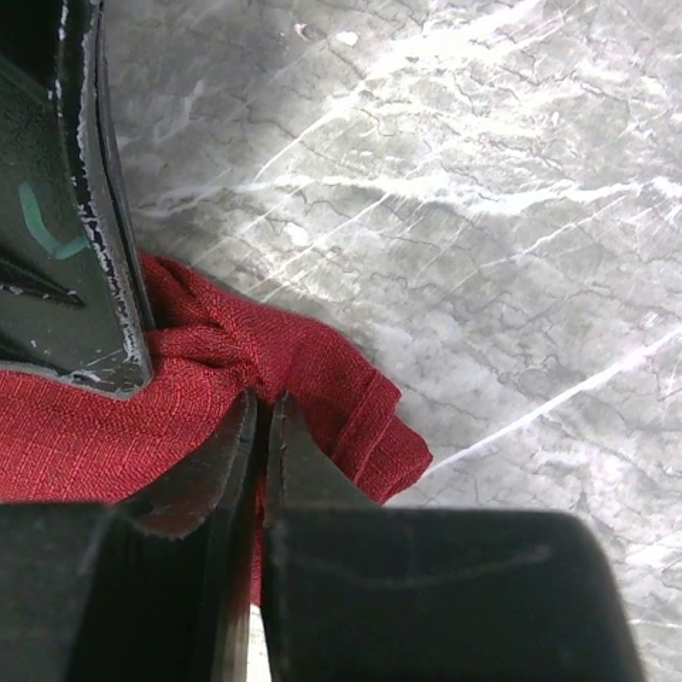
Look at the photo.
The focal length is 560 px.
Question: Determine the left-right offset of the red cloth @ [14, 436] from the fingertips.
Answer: 74 millimeters left

